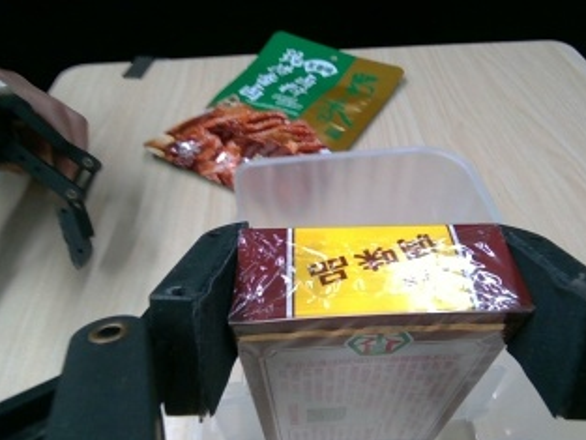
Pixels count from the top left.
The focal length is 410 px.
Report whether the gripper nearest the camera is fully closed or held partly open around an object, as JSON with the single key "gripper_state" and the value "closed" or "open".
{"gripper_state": "open"}

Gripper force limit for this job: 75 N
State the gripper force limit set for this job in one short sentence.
The gripper force limit for this job is 75 N.

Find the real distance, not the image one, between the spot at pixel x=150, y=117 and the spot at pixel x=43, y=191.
120 mm

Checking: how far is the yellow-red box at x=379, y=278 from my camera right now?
80 mm

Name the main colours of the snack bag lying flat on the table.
Green and brownish gold

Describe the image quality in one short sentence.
The image is a little soft and grainy, with a very dark background behind the table.

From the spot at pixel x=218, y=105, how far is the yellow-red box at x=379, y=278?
362 mm

